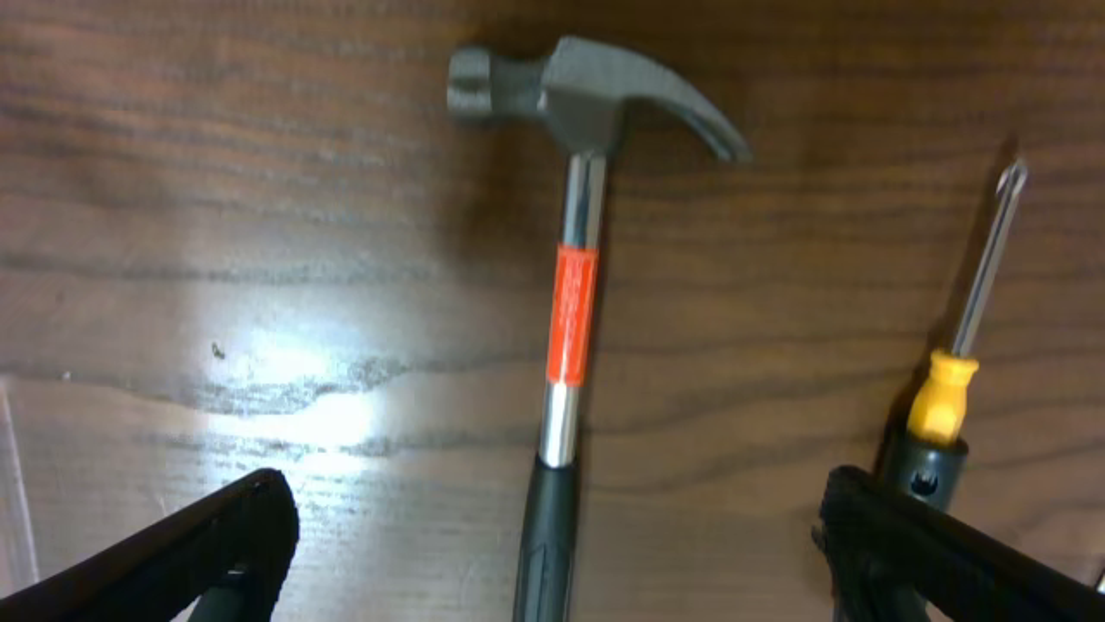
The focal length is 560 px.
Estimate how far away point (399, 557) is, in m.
0.171
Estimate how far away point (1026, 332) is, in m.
0.156
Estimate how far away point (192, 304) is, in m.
0.142
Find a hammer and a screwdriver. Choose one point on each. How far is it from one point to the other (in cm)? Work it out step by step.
Hammer: at (570, 88), depth: about 11.7 cm
Screwdriver: at (938, 412), depth: about 14.8 cm
Difference in the image plane: about 12.4 cm
Depth difference = 14.8 - 11.7 = 3.1 cm
Distance = sqrt(difference in the image plane^2 + depth difference^2) = sqrt(12.4^2 + 3.1^2) = 12.8 cm
